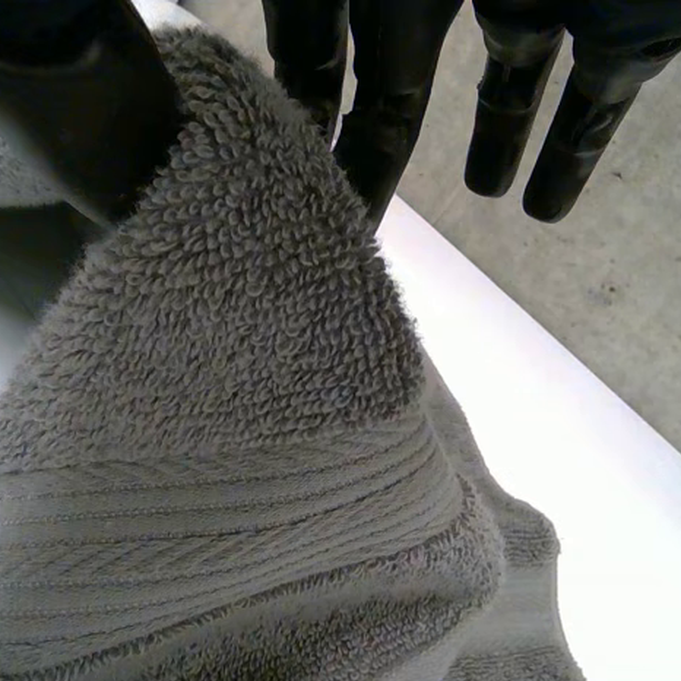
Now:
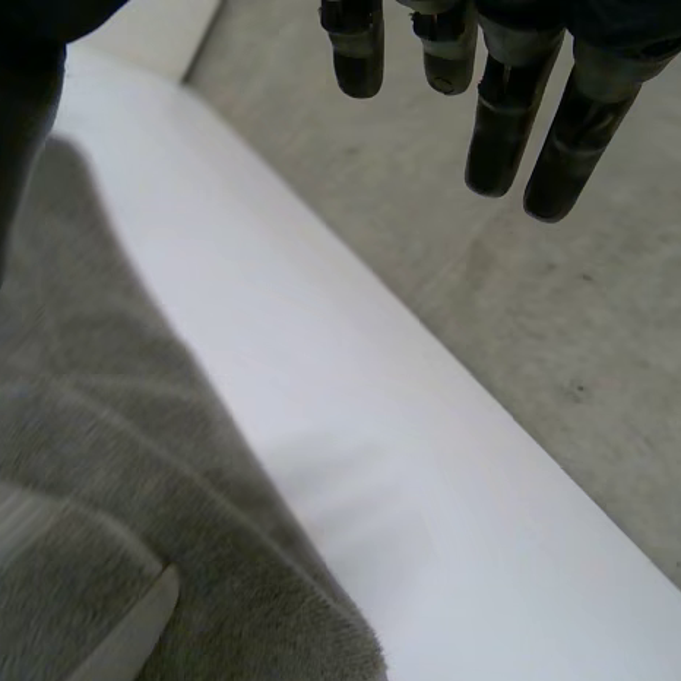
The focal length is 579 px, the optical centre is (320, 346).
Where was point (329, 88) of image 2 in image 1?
out of view
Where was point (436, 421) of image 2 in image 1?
[467, 323]
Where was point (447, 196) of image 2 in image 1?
[467, 100]
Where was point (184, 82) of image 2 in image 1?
[178, 4]
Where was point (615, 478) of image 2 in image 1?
[649, 379]
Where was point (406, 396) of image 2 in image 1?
[436, 299]
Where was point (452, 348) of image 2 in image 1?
[476, 260]
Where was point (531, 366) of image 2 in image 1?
[559, 271]
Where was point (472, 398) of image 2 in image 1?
[500, 306]
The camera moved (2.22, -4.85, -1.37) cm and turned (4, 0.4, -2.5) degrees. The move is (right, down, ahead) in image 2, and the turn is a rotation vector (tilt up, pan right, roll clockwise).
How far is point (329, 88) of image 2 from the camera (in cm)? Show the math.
In image 1: out of view, so can't triangulate
Depth ~ 79.4 cm
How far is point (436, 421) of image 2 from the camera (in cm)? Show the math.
In image 1: (467, 323)
Lens distortion: small
With the camera's turn undone = (467, 323) rotated by (-4, -0.4, 2.5) degrees = (463, 370)
Parallax in y = 370 - 421 = -51 px
Pixels from centre = 370 - 346 = 24 px
Depth = (focal length * move down - pixels from centre * move ahead) / parallax = (579 * (-4.85) - 24 * (-1.37)) / (-51) = (-2808.15 - (-32.88)) / (-51) = -2775.27 / (-51) = 54.4 cm
